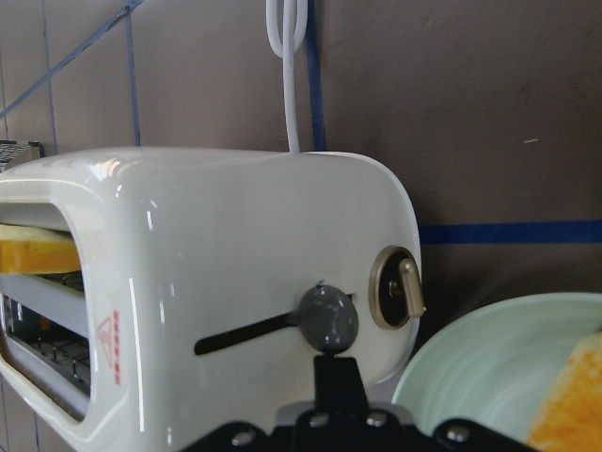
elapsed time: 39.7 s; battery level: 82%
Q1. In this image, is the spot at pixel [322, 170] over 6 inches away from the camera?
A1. Yes

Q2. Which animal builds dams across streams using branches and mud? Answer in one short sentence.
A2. Beavers build dams across streams using branches and mud.

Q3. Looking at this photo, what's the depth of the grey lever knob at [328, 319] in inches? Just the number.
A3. 6.4

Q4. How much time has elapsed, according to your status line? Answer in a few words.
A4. 39.7 s

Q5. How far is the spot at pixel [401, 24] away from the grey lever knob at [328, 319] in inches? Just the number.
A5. 6.7

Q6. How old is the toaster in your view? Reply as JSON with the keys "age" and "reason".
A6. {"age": null, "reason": "I can't tell the toaster's age from a photo."}

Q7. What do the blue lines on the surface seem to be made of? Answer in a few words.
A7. Blue adhesive tape

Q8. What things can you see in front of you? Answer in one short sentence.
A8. I can see a white toaster with bread in it, a pale green dish holding another piece of bread, a white cord, blue lines on a brown surface, and part of a black gripper.

